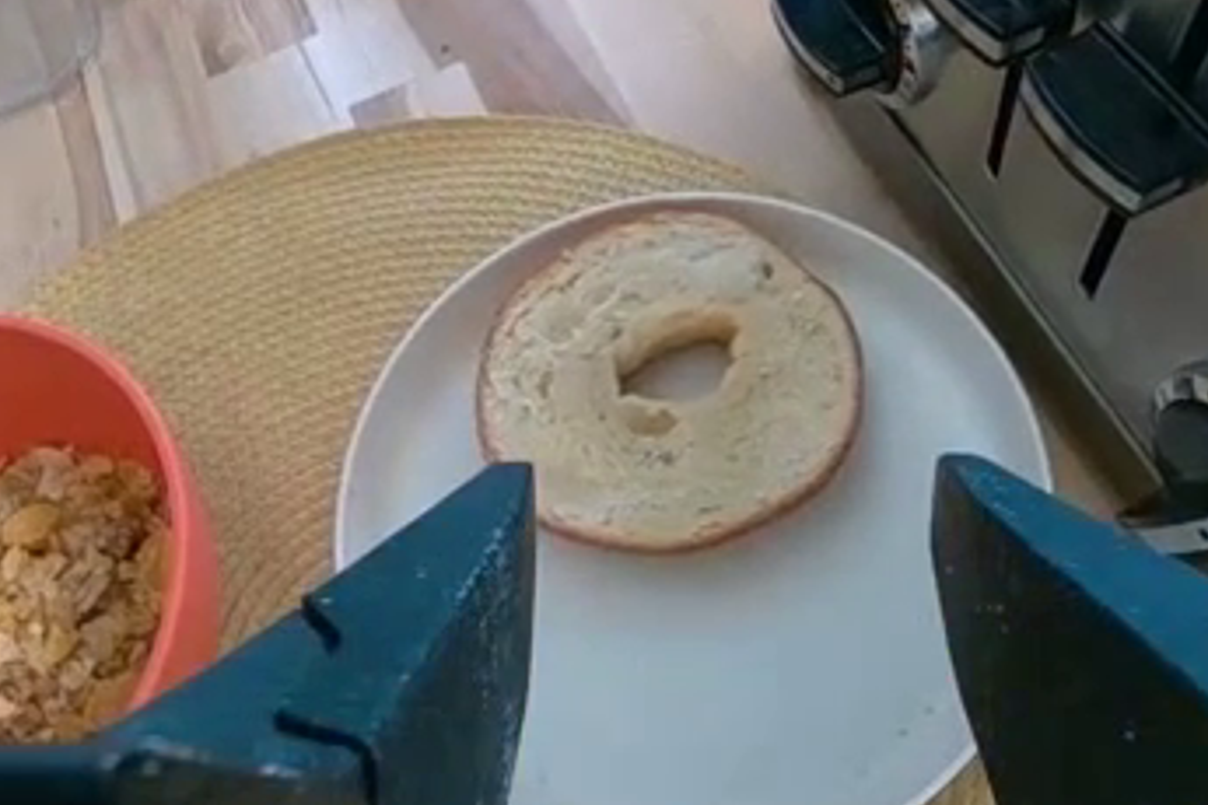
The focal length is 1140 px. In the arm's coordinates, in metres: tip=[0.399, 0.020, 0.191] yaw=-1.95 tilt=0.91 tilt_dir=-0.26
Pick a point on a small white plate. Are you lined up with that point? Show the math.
Small white plate: pixel (744, 726)
Spot straight below the gripper: (800, 798)
Error right in the picture ~ -0.012 m
Error up in the picture ~ 0.018 m
Picture right, in the arm's axes = (cos(yaw), sin(yaw)) = (cos(-1.95), sin(-1.95)) = (-0.370, -0.929)
Picture up, in the arm's axes = (-sin(yaw), cos(yaw)) = (0.929, -0.370)
Move = error right * picture right + error up * picture up = -0.012 * (-0.370, -0.929) + 0.018 * (0.929, -0.370) = (0.021, 0.004) m
Target = tip + move = (0.399, 0.020) + (0.021, 0.004) = (0.420, 0.024) m
Distance to move = sqrt(0.021**2 + 0.004**2) = 0.021 m
Lined up (within 0.02 m)? 0.021 >= 0.02, so no
